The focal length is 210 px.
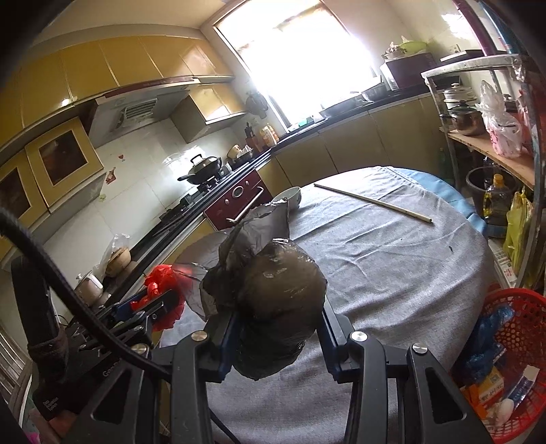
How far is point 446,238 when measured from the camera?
0.862 ft

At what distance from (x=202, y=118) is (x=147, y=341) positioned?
176.0 cm

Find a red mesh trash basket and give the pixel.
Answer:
[515,345]

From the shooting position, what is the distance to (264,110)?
190.8 cm

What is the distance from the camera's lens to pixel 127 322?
0.124 meters

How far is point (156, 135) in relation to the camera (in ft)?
4.466

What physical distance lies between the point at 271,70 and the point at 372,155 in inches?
55.65

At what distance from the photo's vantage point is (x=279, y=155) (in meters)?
1.650

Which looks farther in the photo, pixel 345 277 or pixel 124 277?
pixel 124 277

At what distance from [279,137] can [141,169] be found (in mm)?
1431

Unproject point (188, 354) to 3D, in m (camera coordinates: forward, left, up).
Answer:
(0.067, 0.034, -0.044)

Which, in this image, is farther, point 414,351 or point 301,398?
point 301,398

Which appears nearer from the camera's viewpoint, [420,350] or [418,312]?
[420,350]

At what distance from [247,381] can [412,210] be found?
446 mm

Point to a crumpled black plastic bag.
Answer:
[273, 301]

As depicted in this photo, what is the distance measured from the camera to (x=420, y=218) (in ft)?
1.106

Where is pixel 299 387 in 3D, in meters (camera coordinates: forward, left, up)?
(0.223, -0.030, -0.190)

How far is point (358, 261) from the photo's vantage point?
1.177 feet

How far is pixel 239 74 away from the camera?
5.606 feet
